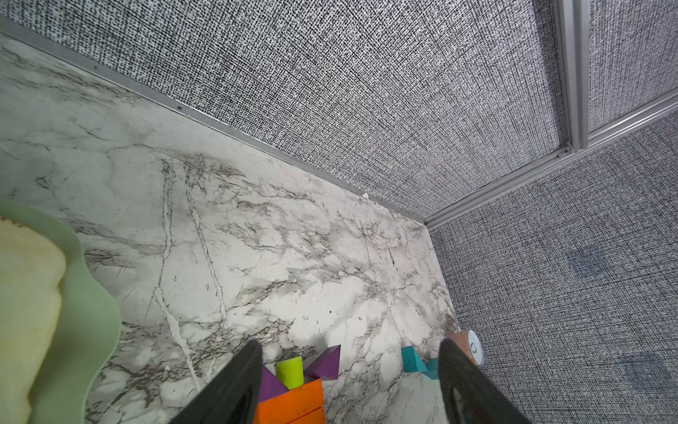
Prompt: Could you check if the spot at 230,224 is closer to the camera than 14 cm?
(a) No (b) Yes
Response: (a)

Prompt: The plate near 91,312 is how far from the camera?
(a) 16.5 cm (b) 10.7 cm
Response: (a)

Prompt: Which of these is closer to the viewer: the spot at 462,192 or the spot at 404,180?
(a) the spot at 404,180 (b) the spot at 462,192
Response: (a)

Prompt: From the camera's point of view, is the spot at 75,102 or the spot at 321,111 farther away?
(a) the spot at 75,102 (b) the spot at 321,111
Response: (b)

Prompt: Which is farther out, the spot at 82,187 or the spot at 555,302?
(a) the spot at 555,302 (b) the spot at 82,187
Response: (a)

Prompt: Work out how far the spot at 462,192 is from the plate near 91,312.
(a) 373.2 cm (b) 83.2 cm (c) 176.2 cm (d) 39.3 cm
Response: (b)

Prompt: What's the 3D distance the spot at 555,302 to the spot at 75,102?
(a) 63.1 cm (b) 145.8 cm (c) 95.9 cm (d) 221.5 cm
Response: (c)

